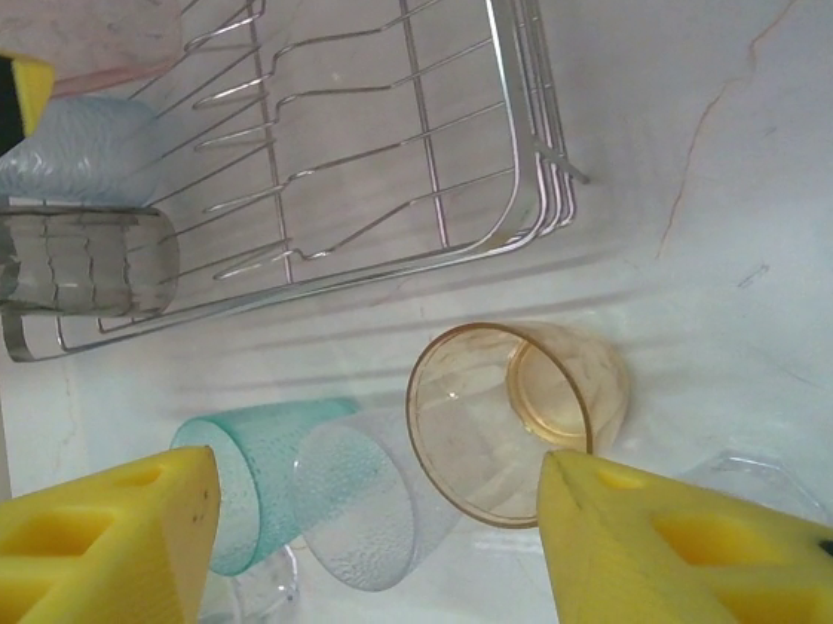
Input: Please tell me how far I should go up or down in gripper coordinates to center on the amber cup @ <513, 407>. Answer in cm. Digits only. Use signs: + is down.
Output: 11.4
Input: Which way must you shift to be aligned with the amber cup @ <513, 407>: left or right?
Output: right
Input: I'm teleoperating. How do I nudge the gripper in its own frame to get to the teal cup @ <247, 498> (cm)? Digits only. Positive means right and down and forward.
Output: [-5.9, 14.1, 12.0]
